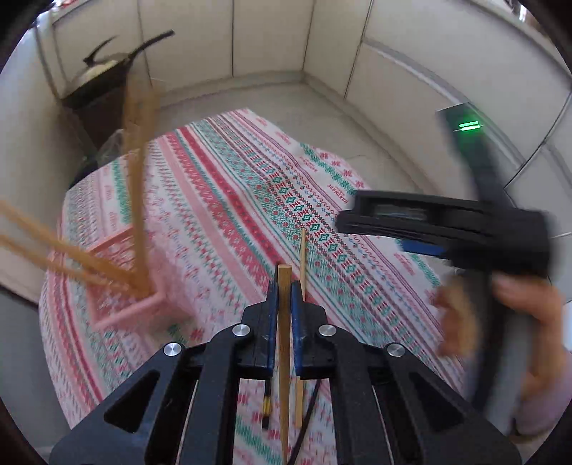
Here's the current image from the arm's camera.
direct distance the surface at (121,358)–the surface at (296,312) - 244 millimeters
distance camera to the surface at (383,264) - 271 millimeters
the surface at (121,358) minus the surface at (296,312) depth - 80 millimeters
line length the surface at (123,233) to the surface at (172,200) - 134 millimeters
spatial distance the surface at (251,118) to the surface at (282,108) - 601 millimeters
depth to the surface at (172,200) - 279 millimeters
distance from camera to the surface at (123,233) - 155 millimeters
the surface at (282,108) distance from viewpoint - 890 millimeters
